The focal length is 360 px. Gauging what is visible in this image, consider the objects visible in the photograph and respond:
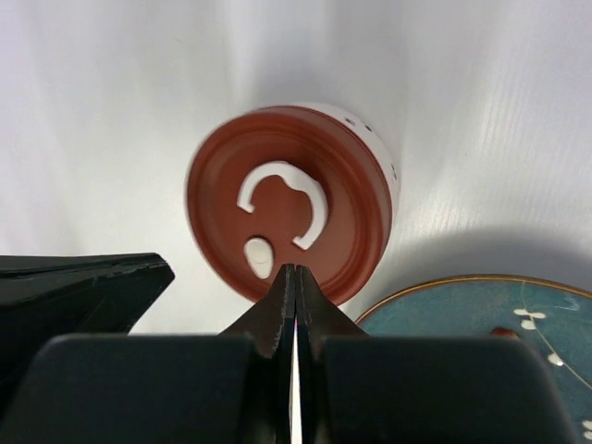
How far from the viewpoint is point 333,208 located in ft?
0.558

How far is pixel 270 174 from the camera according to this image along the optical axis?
17.5 centimetres

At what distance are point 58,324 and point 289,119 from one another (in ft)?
0.391

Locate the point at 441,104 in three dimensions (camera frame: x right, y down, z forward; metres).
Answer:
(0.076, -0.065, 0.194)

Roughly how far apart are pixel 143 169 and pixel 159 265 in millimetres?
158

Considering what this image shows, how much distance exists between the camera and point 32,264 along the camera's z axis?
5.14 inches

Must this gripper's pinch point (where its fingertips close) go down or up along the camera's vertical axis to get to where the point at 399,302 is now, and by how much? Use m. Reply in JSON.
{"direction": "down", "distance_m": 0.027}

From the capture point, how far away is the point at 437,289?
8.20 inches

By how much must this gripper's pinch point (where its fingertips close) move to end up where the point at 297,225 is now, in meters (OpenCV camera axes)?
(0.001, -0.020, 0.032)

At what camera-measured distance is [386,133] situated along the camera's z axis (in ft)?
0.690

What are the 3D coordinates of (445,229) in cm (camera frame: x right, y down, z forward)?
(8.9, 0.2, 22.0)

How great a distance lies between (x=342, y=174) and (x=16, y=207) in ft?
1.278

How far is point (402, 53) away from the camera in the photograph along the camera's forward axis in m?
0.191

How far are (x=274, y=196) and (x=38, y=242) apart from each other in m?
0.347

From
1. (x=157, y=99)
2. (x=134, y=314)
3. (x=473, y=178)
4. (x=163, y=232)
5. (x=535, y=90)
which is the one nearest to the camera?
(x=134, y=314)

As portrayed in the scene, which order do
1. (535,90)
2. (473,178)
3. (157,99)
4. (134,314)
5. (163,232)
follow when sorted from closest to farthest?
(134,314) < (535,90) < (473,178) < (157,99) < (163,232)

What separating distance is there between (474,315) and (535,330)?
33 mm

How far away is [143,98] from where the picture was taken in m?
0.265

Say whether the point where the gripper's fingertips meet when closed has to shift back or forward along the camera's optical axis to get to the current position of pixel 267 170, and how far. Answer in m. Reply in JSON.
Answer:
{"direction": "forward", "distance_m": 0.026}

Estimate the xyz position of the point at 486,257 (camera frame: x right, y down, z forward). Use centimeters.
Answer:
(11.2, 1.9, 21.7)

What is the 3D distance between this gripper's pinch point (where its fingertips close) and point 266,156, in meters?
0.060

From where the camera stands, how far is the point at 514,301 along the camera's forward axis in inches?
7.94

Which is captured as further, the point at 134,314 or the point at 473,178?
the point at 473,178

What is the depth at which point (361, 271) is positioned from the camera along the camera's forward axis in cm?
17.8

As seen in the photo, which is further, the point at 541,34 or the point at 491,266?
the point at 491,266

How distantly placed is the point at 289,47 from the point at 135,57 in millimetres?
119

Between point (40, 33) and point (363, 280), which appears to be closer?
point (363, 280)
